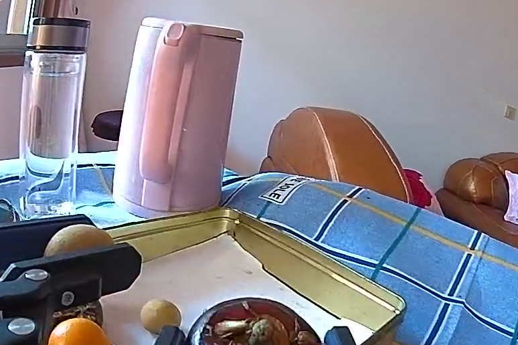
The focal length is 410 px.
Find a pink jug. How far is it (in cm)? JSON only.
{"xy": [181, 83], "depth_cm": 36.2}
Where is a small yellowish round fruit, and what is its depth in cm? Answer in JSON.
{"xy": [81, 237], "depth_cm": 14.7}
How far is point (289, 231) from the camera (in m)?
0.449
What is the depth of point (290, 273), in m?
0.358
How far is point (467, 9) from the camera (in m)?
2.146
